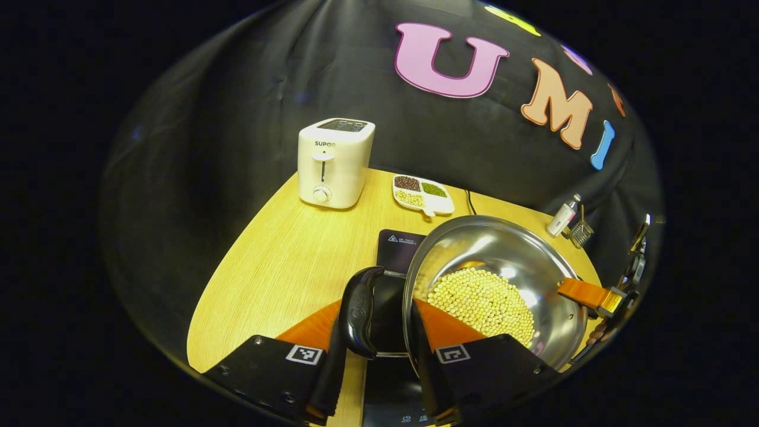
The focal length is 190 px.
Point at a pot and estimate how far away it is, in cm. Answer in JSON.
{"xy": [504, 261], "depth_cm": 21.4}
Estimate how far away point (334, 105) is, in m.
0.426
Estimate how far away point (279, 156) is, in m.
0.491
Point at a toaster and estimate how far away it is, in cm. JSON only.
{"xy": [335, 162], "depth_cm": 28.9}
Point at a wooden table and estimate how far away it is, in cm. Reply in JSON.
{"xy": [284, 267], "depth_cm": 22.3}
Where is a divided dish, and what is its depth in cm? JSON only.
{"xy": [424, 195], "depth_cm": 45.7}
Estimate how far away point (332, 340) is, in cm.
7.4
